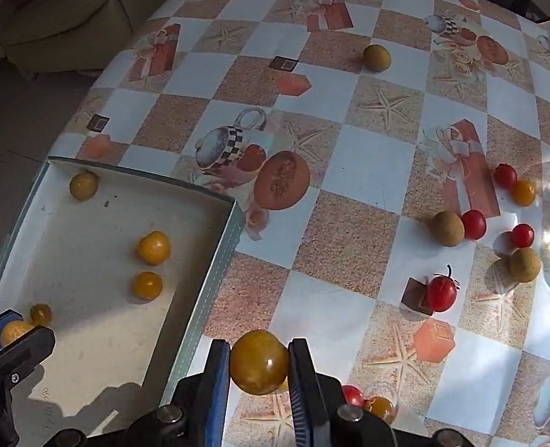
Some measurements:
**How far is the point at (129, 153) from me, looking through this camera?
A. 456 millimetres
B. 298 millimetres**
B

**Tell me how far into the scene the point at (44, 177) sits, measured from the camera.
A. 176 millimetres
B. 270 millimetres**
B

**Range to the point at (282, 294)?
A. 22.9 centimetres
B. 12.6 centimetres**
A

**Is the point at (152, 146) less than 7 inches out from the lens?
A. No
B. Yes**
A

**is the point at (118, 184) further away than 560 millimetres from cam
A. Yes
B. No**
B

